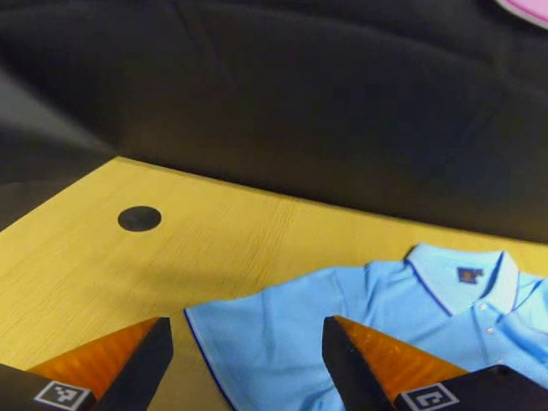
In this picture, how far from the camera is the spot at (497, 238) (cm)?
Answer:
39.4
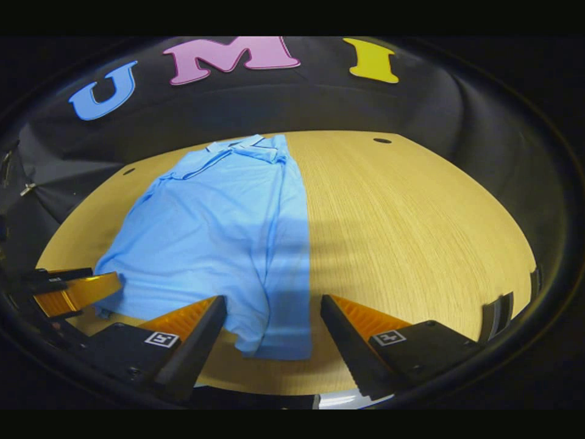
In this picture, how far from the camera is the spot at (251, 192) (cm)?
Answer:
29.0
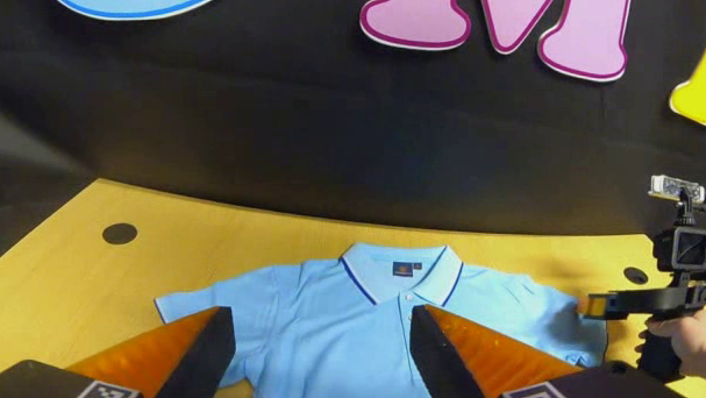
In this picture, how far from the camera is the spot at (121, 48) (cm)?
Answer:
33.9
